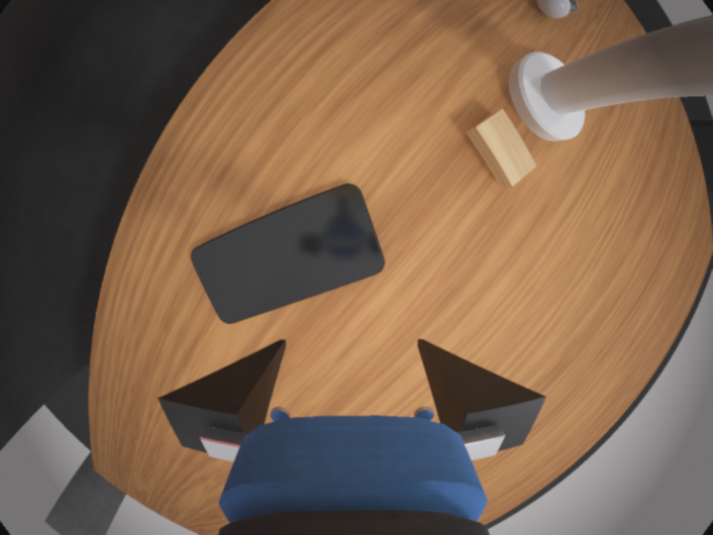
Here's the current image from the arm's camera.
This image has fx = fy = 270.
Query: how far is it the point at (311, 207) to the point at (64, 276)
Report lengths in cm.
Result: About 66.6 centimetres.
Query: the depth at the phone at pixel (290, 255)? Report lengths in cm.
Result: About 21.0 centimetres.
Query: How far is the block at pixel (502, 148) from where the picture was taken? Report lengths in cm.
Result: About 18.2 centimetres.
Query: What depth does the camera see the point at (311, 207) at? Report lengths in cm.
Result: About 20.1 centimetres.
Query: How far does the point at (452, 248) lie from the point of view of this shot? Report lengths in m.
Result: About 0.223 metres.
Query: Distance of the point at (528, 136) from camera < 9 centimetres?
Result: No.
